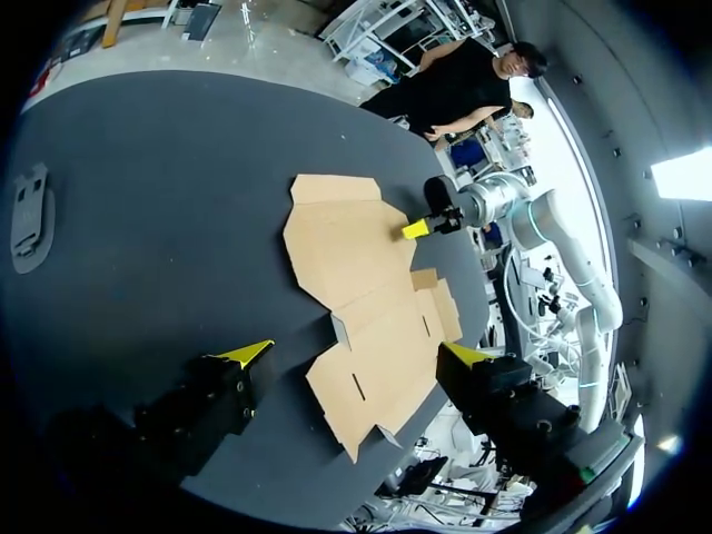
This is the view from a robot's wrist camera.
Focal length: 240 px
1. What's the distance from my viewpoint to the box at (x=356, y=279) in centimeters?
31.8 cm
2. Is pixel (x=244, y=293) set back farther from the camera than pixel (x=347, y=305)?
No
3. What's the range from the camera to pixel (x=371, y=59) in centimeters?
214.9 cm
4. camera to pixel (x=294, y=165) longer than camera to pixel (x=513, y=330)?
No
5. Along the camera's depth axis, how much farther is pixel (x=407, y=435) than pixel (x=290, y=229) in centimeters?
5.1 cm
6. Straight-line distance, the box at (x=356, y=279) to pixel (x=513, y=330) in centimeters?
138.1 cm
